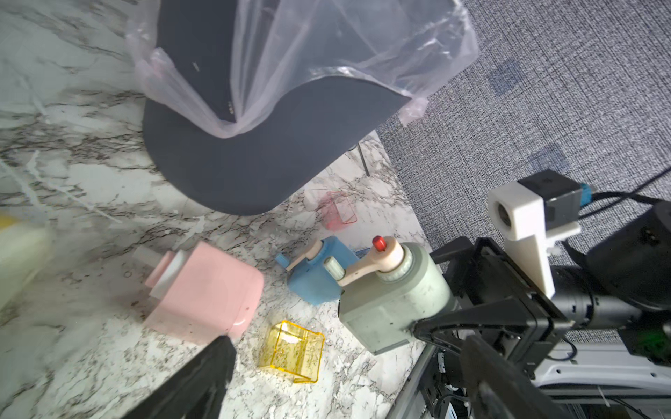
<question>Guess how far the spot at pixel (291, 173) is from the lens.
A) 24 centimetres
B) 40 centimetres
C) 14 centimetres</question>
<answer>A)</answer>
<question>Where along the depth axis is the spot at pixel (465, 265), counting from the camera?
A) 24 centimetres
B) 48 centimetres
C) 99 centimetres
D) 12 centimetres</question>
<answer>A)</answer>
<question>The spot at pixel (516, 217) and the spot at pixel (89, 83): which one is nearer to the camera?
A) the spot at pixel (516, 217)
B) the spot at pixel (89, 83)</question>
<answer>A)</answer>
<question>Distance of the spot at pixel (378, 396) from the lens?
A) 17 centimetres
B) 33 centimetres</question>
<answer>B)</answer>
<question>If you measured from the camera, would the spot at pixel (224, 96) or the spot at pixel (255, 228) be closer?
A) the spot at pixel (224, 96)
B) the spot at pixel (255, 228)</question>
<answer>A)</answer>
